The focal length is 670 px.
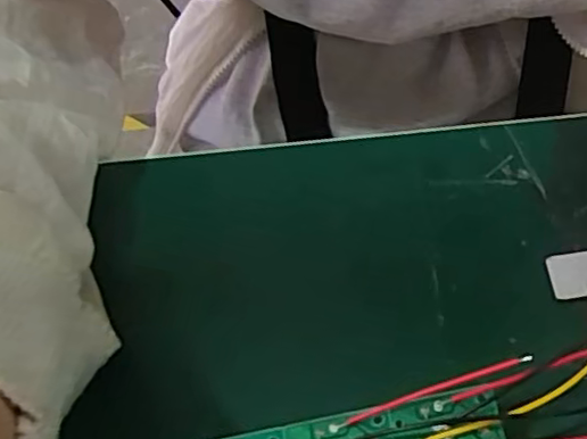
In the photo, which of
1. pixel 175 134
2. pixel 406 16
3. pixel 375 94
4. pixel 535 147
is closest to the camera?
pixel 535 147

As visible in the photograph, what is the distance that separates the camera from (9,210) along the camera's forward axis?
7.53 inches

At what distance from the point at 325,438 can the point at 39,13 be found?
200 mm

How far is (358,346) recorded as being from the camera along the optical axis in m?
0.200

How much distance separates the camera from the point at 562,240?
20.1 cm

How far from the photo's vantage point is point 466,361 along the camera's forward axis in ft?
0.610

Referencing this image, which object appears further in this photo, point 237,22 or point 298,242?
point 237,22

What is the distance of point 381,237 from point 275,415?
0.062m

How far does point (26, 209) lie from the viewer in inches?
7.59

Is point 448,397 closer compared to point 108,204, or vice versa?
point 448,397

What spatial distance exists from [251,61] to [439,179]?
0.173 metres

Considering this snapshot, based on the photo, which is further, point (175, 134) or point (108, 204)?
point (175, 134)

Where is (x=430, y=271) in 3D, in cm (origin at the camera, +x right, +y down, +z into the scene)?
(4.2, 1.6, 20.6)

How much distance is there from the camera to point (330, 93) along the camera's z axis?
1.144ft

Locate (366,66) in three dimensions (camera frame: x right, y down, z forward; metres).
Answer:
(0.037, -0.078, 0.337)

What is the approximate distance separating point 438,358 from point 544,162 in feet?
0.263

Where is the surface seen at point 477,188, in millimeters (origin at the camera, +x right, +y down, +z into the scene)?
(62, -10, 222)

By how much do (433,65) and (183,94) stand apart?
0.153 meters

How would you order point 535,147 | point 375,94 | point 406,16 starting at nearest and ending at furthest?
point 535,147, point 406,16, point 375,94

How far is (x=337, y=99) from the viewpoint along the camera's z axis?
0.348 m

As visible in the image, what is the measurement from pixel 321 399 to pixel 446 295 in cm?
4.6

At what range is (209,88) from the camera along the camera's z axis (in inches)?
15.30

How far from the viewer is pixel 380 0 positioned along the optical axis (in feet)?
0.863
